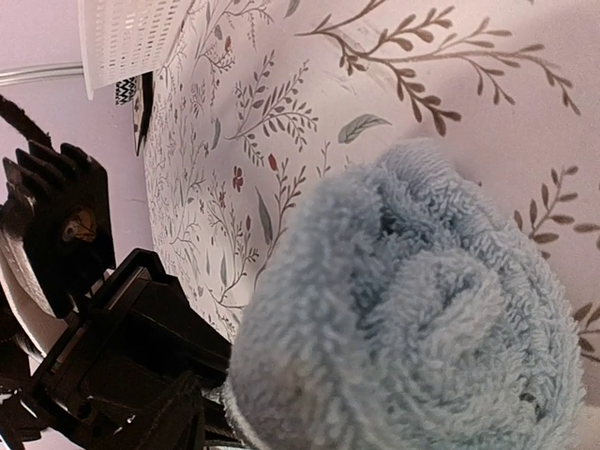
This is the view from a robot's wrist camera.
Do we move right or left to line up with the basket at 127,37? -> Left, judging by the image.
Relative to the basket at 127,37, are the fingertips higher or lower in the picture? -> The fingertips are lower in the picture.
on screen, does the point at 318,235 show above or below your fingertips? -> In the image, the point at 318,235 is above the fingertips.
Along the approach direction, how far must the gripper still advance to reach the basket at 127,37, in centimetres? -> Something like 24cm.
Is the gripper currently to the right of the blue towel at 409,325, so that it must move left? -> Nope
